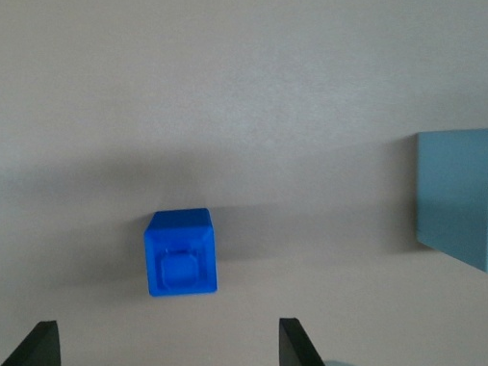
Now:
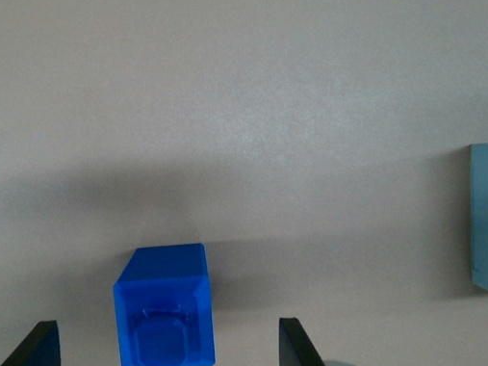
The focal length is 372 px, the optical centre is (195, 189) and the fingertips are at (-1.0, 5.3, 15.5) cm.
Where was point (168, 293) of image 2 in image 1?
[184, 238]
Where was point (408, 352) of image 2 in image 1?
[364, 295]
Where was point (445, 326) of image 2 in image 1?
[394, 274]
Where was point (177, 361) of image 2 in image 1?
[190, 284]
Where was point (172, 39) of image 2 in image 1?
[185, 46]
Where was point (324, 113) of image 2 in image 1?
[304, 106]
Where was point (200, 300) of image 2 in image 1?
[207, 244]
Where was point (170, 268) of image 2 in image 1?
[185, 222]
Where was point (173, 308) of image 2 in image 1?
[188, 248]
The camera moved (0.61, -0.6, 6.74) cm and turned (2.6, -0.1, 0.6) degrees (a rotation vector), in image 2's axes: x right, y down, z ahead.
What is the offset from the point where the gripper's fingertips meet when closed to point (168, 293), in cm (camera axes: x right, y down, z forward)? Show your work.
Same point in image 1: (184, 238)
Lens distortion: small
Corrected for the turn = (184, 238) rotated by (-2.6, 0.1, -0.6) degrees = (185, 255)
Disparity in y = 255 - 293 = -38 px
Pixels from centre = 255 - 189 = 66 px
Depth = (focal length * move down - pixels from centre * move ahead) / disparity = (372 * (-0.6) - 66 * 6.74) / (-38) = (-223.2 - 444.84) / (-38) = -668.04 / (-38) = 17.6 cm
Right of the camera = (x - centre x) * depth / focal length = (168 - 195) * 17.6 / 372 = -1.3 cm
Down from the camera = (y - centre y) * depth / focal length = (293 - 189) * 17.6 / 372 = 4.9 cm
Offset = (right, down, depth) - fingertips = (-1.3, 4.9, 17.6) - (-1.0, 5.3, 15.5) = (-0.3, -0.4, 2.1) cm
Between the fingers? no
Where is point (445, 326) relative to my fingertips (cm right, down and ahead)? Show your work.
Same point in image 1: (394, 274)
Lens distortion: small
Corrected for the turn = (394, 274) rotated by (-2.6, 0.1, -0.6) degrees = (398, 290)
Disparity in x = 398 - 445 = -47 px
Pixels from centre = 398 - 195 = 203 px
Depth = (focal length * move right - pixels from centre * move ahead) / disparity = (372 * 0.61 - 203 * 6.74) / (-47) = (226.92 - 1368.22) / (-47) = -1141.3 / (-47) = 24.3 cm
Right of the camera ≈ 16.5 cm
Down from the camera ≈ 9.0 cm
Offset = (right, down, depth) - fingertips = (16.5, 9.0, 24.3) - (-1.0, 5.3, 15.5) = (17.5, 3.7, 8.8) cm
Between the fingers? no
